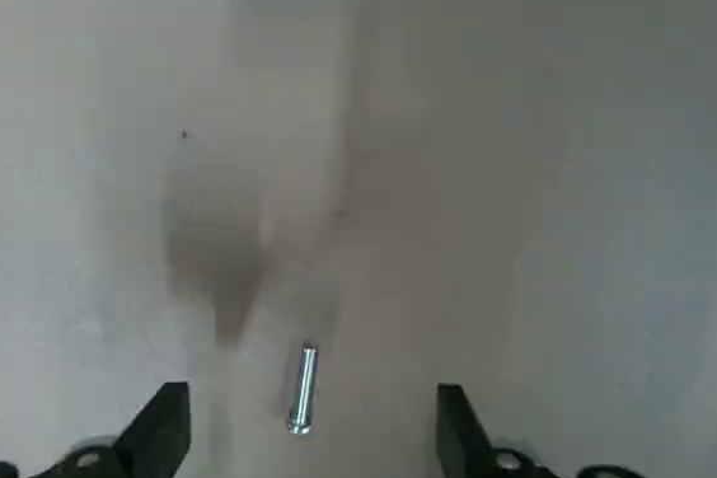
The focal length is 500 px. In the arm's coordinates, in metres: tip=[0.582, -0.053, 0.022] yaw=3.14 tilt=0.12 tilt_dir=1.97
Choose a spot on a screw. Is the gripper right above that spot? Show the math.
Screw: pixel (300, 389)
Going straight down, the gripper lands at: (317, 358)
Offset right in the image: about -0.006 m
Offset up in the image: about -0.012 m
Image right, in the arm's axes = (cos(yaw), sin(yaw)) = (cos(3.14), sin(3.14)) = (-1.000, 0.002)
Image up, in the arm's axes = (-sin(yaw), cos(yaw)) = (-0.002, -1.000)
Move = offset right * image right + offset up * image up = -0.006 * (-1.000, 0.002) + (-0.012) * (-0.002, -1.000) = (0.006, 0.012) m
New position = tip + move = (0.582, -0.053) + (0.006, 0.012) = (0.588, -0.041) m
Length of the move = sqrt(0.006^2 + 0.012^2) = 0.013 m
Lined up (within 0.02 m)? 0.013 < 0.02, so yes
